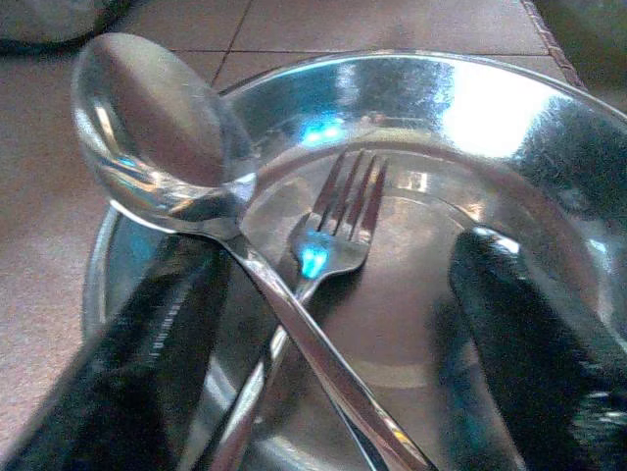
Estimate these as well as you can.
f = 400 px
Check if the spot at (64, 164) is closer to camera than the spot at (351, 35).
A. No B. Yes
B

How far does the camera sit from the spot at (273, 142)?
A. 22.9 cm B. 33.8 cm C. 15.6 cm
C

Need depth of the spot at (520, 117) from the camera.
A. 14.5 cm B. 21.2 cm C. 31.1 cm
A

Okay, the spot at (453, 34) versus the spot at (481, 106): which one's closer to the camera?
A. the spot at (481, 106) B. the spot at (453, 34)
A

is the camera less than 30 cm away from the spot at (292, 235)
A. Yes B. No
A

